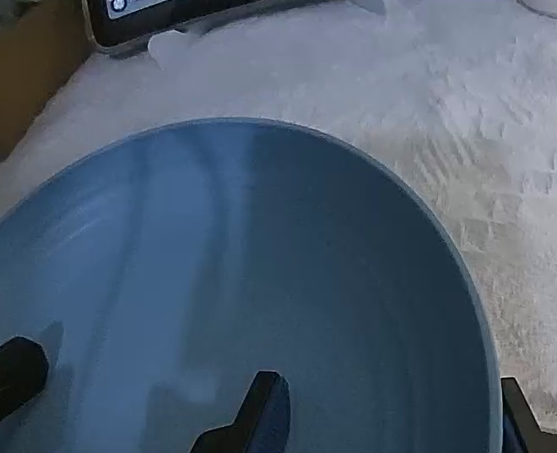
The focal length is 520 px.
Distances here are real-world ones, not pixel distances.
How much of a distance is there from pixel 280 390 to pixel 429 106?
0.474ft

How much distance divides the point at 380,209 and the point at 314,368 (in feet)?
0.14

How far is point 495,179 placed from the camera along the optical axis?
0.17 m

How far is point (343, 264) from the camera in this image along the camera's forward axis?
5.38 inches

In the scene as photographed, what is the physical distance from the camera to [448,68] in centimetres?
22.2

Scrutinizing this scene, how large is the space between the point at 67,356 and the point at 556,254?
0.551 feet

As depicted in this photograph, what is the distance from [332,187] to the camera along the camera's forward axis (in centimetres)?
14.2

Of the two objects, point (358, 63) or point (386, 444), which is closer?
point (386, 444)

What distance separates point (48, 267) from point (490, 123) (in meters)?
0.18

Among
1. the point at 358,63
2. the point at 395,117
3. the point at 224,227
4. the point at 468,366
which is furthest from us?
the point at 358,63

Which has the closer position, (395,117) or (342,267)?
(342,267)

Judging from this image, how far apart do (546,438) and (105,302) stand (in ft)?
0.47

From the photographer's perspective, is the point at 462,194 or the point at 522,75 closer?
the point at 462,194

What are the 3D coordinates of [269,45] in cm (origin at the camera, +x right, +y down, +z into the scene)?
(-0.8, -10.1, 28.0)

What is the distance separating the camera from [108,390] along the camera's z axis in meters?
0.16

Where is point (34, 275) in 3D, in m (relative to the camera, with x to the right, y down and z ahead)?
(-0.094, 0.017, 0.183)

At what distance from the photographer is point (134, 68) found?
315mm

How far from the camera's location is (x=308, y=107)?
231mm

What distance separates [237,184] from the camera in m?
0.17

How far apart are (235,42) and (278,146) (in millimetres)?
164

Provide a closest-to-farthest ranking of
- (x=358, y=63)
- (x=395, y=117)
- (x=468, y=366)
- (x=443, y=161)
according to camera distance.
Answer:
1. (x=468, y=366)
2. (x=443, y=161)
3. (x=395, y=117)
4. (x=358, y=63)

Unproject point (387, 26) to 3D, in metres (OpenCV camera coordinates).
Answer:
(0.055, -0.107, 0.259)

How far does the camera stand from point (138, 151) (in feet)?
0.59
